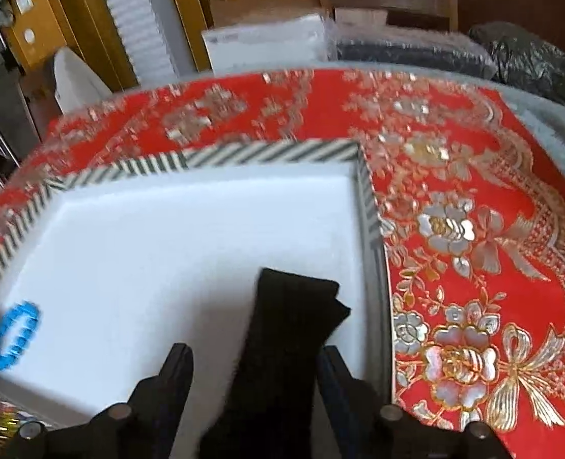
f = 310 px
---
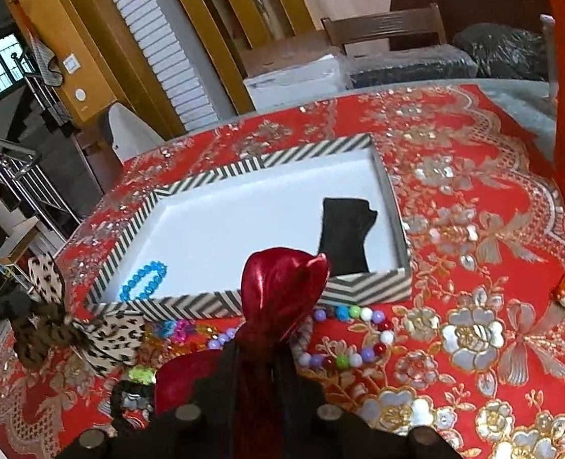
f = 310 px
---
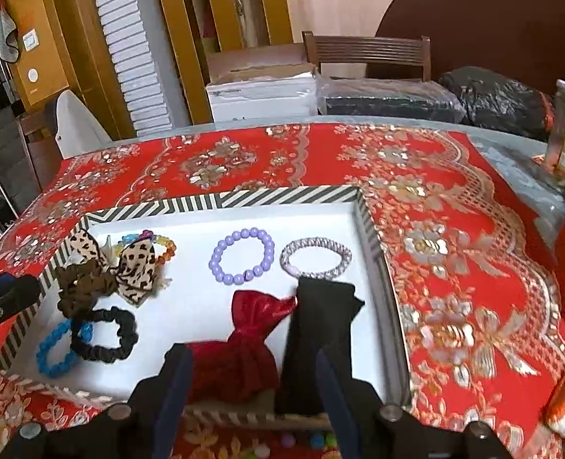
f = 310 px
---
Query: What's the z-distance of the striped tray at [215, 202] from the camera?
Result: 13 inches from the camera.
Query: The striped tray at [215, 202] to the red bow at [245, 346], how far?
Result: My estimate is 7 inches.
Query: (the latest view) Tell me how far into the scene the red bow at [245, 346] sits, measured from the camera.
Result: Depth: 8 inches.
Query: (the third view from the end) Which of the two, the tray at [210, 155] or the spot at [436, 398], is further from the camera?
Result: The tray at [210, 155].
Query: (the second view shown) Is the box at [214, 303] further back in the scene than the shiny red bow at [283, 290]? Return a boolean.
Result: true
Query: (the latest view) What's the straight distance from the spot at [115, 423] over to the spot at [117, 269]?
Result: Roughly 9 inches.
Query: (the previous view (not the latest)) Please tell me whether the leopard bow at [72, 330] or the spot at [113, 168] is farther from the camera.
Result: I'd go with the spot at [113, 168].
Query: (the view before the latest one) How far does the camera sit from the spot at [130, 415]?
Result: It's roughly 8 inches from the lens.
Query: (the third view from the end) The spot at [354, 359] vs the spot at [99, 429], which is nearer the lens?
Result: The spot at [99, 429] is the nearer one.
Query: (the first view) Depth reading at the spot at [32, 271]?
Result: I'd say 9 inches.
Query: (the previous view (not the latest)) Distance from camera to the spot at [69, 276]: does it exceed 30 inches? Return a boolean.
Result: false
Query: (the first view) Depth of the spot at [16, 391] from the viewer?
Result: About 6 inches from the camera.
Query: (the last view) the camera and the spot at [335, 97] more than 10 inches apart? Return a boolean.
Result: true
